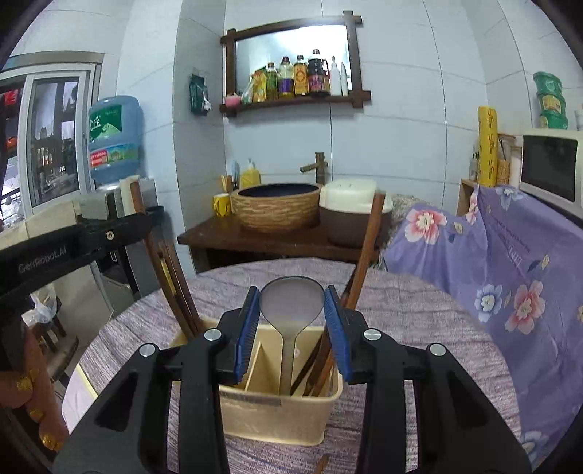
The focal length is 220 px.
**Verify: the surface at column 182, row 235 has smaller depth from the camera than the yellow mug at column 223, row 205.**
yes

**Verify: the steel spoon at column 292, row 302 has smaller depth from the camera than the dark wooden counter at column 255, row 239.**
yes

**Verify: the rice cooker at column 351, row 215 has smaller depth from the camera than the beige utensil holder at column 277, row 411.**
no

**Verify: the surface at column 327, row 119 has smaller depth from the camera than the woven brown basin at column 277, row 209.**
no

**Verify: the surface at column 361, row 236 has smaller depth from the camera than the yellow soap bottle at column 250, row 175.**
yes

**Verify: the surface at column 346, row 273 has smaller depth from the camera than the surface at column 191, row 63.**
yes

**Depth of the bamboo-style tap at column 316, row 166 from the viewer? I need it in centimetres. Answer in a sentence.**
The photo places the bamboo-style tap at column 316, row 166 at a depth of 96.9 cm.

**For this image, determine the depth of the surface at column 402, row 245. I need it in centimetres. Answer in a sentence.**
Along the camera's viewing axis, the surface at column 402, row 245 is 62.7 cm out.

